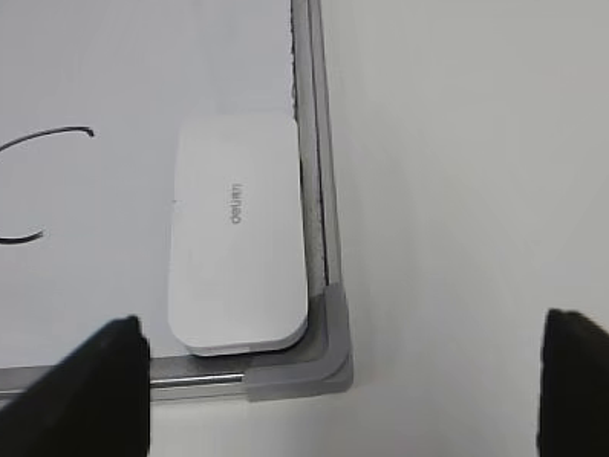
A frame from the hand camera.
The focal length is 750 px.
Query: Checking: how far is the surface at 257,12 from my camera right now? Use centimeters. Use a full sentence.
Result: In camera coordinates, the surface at 257,12 has a depth of 46.9cm.
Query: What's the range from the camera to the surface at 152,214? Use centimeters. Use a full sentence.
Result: The camera is separated from the surface at 152,214 by 38.9cm.
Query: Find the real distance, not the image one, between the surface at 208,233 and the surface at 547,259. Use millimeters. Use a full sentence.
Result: The distance from the surface at 208,233 to the surface at 547,259 is 166mm.
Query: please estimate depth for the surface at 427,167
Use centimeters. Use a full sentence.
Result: The z-distance from the camera to the surface at 427,167 is 40.6cm.
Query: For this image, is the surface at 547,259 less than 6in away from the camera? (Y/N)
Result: N
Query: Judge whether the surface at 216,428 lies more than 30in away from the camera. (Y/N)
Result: N
